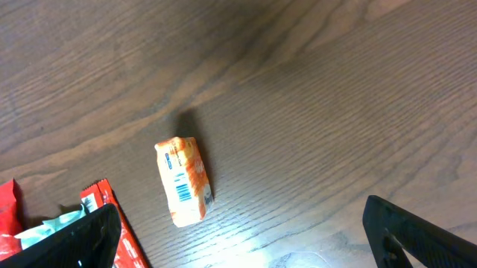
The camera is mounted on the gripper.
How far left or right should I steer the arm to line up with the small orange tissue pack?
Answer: left 0.044 m
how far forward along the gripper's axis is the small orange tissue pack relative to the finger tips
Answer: 0.097 m
